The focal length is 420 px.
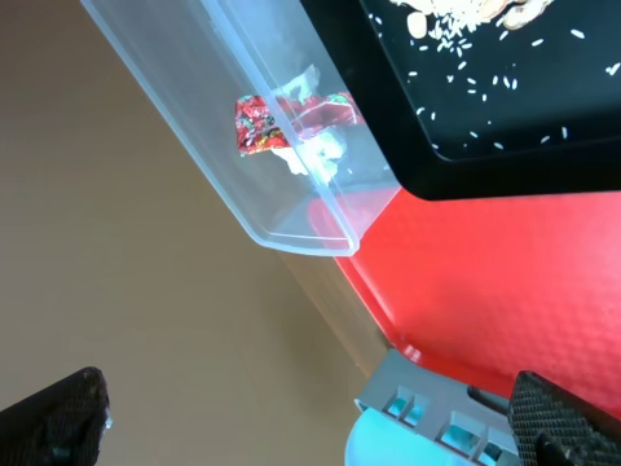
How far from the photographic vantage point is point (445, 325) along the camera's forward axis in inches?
19.88

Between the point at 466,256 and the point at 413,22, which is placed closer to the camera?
the point at 413,22

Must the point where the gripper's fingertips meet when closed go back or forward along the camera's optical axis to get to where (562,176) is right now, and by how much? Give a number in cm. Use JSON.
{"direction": "forward", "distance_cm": 16.0}

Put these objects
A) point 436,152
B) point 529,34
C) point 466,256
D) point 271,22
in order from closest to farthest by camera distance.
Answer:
point 529,34 < point 436,152 < point 271,22 < point 466,256

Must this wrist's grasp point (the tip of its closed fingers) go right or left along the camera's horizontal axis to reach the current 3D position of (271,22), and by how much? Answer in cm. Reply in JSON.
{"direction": "left", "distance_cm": 3.4}

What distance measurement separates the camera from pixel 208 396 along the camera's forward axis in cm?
68.3

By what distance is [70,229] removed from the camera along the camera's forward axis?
1.877ft

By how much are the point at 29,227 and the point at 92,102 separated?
7.51 inches

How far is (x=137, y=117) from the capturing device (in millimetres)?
619

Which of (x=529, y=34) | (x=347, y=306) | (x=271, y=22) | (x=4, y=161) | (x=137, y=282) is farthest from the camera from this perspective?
(x=347, y=306)

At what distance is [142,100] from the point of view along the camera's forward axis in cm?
62.3

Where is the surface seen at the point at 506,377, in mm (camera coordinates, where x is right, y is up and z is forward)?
(227, -167, 486)

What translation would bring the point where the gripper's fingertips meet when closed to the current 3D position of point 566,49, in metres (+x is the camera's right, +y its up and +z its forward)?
(0.140, 0.134, 0.132)

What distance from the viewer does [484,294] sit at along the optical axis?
0.415 m

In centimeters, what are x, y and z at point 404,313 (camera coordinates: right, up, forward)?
(12.4, -10.7, 55.7)

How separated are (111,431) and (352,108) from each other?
22.54 inches

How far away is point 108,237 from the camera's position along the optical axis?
1.964 ft

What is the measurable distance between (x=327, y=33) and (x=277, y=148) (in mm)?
126

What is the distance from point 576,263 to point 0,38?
688mm

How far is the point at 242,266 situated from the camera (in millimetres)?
714

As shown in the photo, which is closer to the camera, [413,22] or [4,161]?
[413,22]

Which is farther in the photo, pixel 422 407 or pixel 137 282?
pixel 137 282

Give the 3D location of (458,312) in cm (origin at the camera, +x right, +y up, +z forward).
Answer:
(16.5, -8.9, 46.7)

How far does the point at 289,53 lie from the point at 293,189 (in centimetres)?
16.0

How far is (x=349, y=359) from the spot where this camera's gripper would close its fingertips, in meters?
0.781

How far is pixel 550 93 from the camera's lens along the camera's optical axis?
0.815 ft

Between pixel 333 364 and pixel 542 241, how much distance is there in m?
0.573
